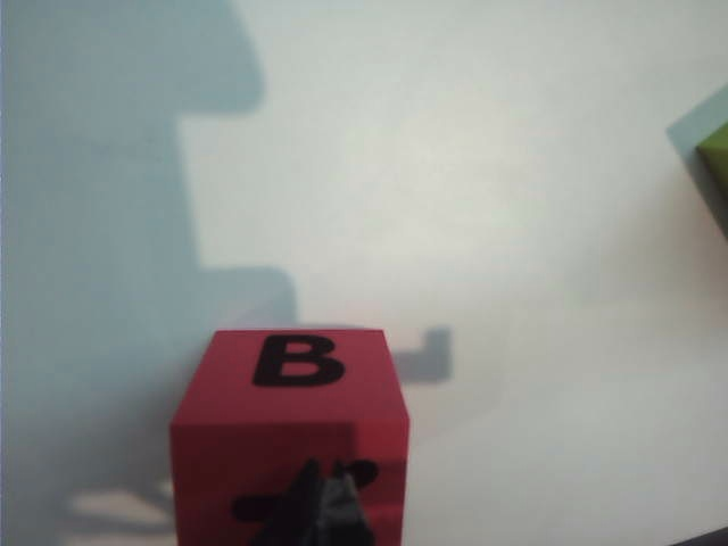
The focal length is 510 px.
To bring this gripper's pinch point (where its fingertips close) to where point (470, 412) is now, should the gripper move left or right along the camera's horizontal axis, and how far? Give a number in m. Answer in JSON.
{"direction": "right", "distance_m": 0.041}

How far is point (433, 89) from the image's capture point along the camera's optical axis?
14.2cm

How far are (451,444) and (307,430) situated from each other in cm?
8.0

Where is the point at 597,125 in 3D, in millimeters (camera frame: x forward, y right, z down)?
(149, 64, -43)

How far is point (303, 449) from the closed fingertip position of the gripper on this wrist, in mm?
15

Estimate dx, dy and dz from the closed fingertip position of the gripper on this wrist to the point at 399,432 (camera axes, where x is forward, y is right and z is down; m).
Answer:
(0.016, 0.015, -0.004)

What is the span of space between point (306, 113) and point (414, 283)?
58 mm

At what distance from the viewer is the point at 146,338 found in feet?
0.507

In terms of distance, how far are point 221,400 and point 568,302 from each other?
108 mm

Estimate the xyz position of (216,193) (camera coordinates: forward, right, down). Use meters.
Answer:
(0.145, -0.044, -0.023)

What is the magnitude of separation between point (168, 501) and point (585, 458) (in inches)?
5.54

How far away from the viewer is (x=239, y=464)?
10.8cm

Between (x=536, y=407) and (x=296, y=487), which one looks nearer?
(x=296, y=487)

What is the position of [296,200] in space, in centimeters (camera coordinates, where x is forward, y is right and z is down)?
(14.7, -2.2, -2.1)

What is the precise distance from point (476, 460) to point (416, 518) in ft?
0.097

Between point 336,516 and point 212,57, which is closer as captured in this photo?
point 336,516

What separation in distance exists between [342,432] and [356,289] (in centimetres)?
5.5

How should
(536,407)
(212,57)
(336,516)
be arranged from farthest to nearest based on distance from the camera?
(536,407) → (212,57) → (336,516)

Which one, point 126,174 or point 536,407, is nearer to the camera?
point 126,174

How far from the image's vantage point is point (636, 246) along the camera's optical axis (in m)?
0.159

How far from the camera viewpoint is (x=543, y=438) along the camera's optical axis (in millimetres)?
176

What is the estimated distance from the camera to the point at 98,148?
13.9 centimetres

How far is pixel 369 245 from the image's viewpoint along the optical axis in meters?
0.152

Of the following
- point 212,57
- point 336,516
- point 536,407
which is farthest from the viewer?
point 536,407

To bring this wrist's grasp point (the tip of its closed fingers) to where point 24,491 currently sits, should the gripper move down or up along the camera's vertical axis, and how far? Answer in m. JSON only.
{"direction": "down", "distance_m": 0.032}

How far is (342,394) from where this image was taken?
11.9 cm

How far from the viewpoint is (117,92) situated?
13.6 cm
